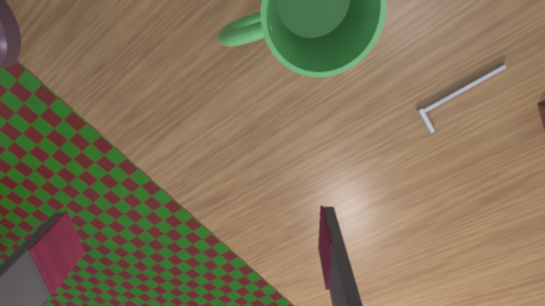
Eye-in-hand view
Tell me how far into the scene the mug located at (312,32) sits, measured from the camera.
(A) 99.4 cm
(B) 51.2 cm
(C) 13.6 cm
(D) 26.4 cm

(D) 26.4 cm

Depth check: is the spot at pixel (210,205) in front of the spot at pixel (14,1) from the camera's point of view?
(A) Yes
(B) No

(B) No

How far away from the viewer does the hex key located at (453,93) sit?
(A) 134.6 cm
(B) 61.7 cm
(C) 28.2 cm

(C) 28.2 cm

How far does the spot at pixel (0,64) lie from the point of view of this shot?
(A) 28.2 cm
(B) 19.4 cm

(A) 28.2 cm

I need to know which of the spot at pixel (176,13) and the spot at pixel (456,130) is farther from the camera.
(A) the spot at pixel (176,13)
(B) the spot at pixel (456,130)

(B) the spot at pixel (456,130)

I want to know how far the spot at pixel (210,205) is from the mug located at (312,32).
(A) 6.9 cm
(B) 3.8 cm
(C) 23.1 cm
(D) 12.6 cm

(C) 23.1 cm

How much distance separates the camera from the spot at pixel (403,10)?
(A) 16.3 cm
(B) 10.4 cm
(C) 25.5 cm
(D) 39.8 cm

(C) 25.5 cm

